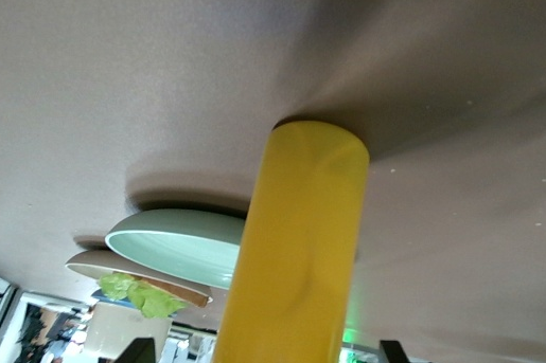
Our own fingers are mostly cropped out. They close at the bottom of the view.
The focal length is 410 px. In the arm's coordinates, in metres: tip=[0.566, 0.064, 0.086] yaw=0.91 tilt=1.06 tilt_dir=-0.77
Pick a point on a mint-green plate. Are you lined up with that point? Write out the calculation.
Mint-green plate: at (186, 254)
Where the gripper would land, going straight down: (308, 162)
Gap right in the picture ≈ -0.119 m
Gap up in the picture ≈ -0.225 m
Picture right, in the arm's axes = (cos(yaw), sin(yaw)) = (cos(0.91), sin(0.91)) = (0.614, 0.790)
Picture up, in the arm's axes = (-sin(yaw), cos(yaw)) = (-0.790, 0.614)
Move = gap right · picture right + gap up · picture up = -0.119 · (0.614, 0.790) + (-0.225) · (-0.790, 0.614) = (0.105, -0.232) m
New position = tip + move = (0.566, 0.064) + (0.105, -0.232) = (0.671, -0.168) m
Distance to move = √(0.105² + (-0.232)²) = 0.255 m
Lined up (within 0.02 m)? 0.255 ≥ 0.02, so no
